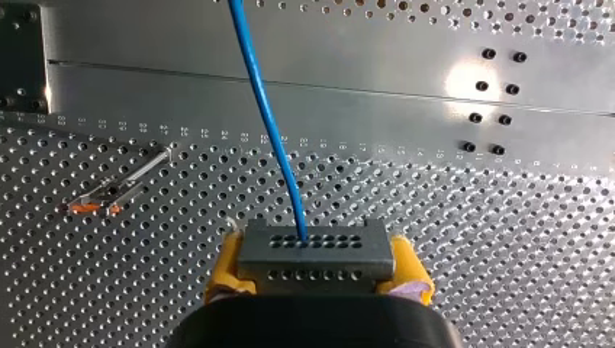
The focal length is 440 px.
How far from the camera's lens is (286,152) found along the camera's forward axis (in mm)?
443

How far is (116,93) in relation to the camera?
0.43 metres

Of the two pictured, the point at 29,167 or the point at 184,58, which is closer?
the point at 184,58

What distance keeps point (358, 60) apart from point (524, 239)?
0.867 ft

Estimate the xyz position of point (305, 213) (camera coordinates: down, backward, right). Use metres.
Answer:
(0.030, -0.467, -0.004)

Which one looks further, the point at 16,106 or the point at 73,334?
the point at 73,334

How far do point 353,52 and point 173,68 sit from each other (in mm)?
172

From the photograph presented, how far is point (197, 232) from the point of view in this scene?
0.47 meters

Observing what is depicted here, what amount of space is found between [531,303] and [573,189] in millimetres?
139

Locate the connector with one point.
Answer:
(314, 251)

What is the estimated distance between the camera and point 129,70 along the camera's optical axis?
420 millimetres

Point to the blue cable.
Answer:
(269, 123)

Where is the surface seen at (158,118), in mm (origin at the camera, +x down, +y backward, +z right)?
(-67, -433, -149)

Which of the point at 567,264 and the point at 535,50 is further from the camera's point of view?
the point at 567,264

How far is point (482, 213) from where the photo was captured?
0.47 m

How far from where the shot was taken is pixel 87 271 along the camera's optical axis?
48.5 cm

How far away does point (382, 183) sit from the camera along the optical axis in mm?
455

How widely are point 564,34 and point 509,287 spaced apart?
270 millimetres

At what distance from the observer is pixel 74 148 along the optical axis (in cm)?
44.2
